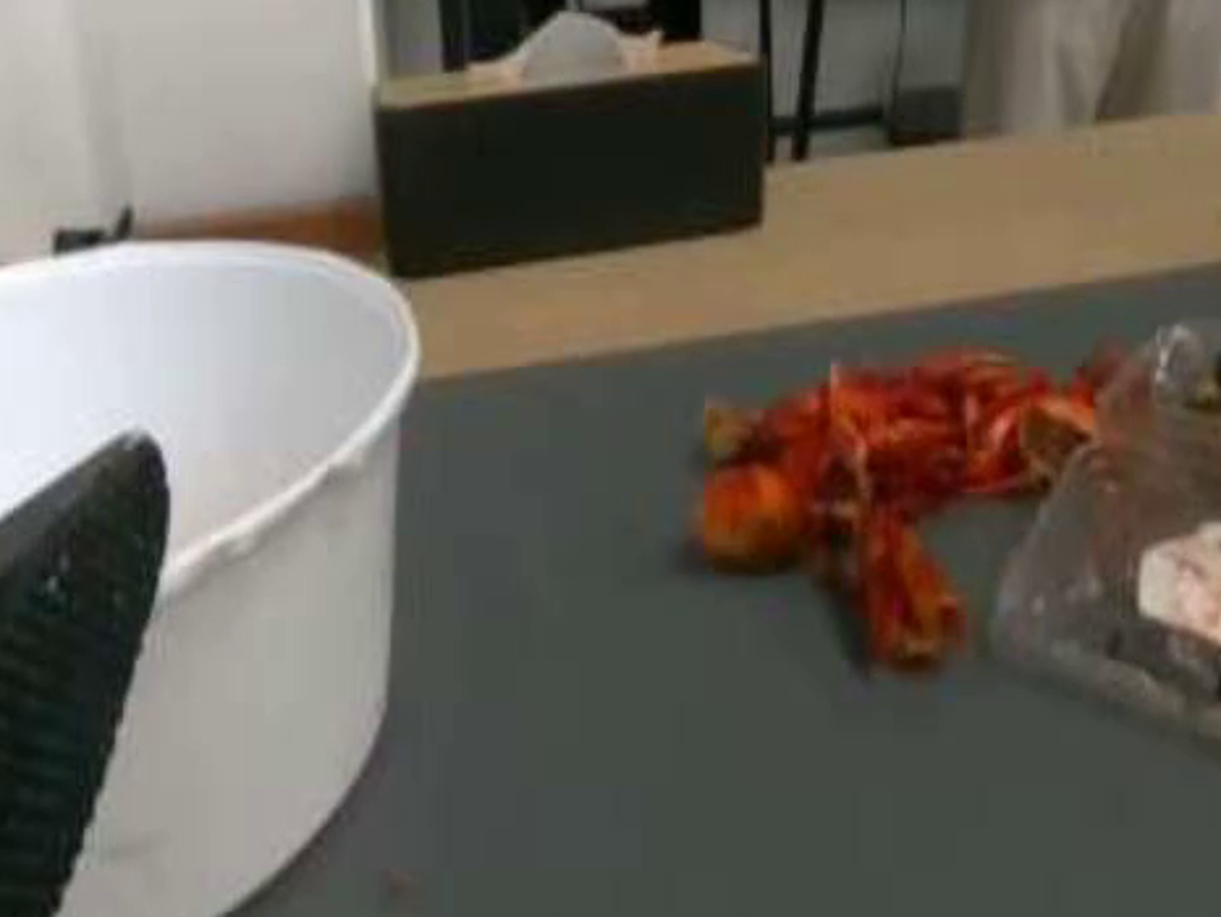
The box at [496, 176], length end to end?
approximately 230 millimeters
